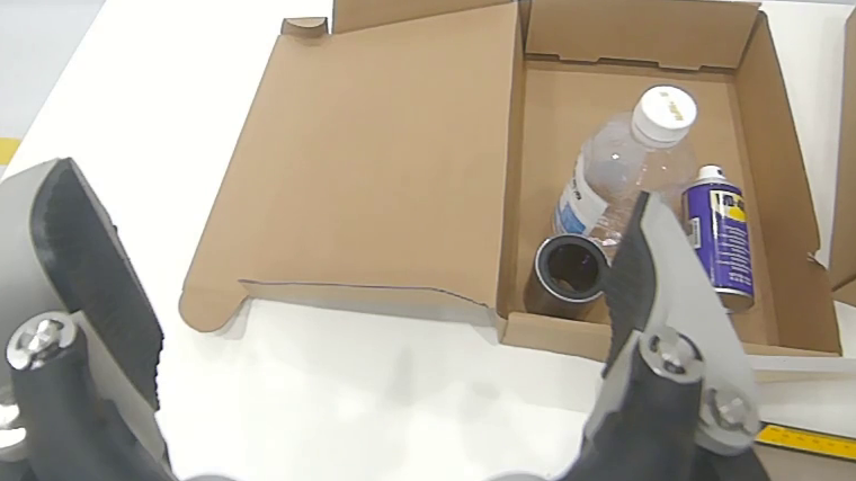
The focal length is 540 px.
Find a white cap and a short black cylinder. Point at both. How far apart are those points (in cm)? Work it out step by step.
White cap: pixel (667, 110), depth ≈ 29.2 cm
Short black cylinder: pixel (567, 279), depth ≈ 37.8 cm
Difference in the image plane ≈ 11.3 cm
Depth difference = 37.8 - 29.2 = 8.6 cm
Straight-line distance = √(difference in the image plane² + depth difference²) = √(11.3² + 8.6²) = 14.2 cm
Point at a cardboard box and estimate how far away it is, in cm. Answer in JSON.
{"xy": [411, 140], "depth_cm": 47.2}
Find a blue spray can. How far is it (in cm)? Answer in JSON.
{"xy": [716, 217], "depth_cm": 39.9}
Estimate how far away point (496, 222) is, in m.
0.40
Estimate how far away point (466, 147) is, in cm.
44.5
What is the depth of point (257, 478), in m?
0.39
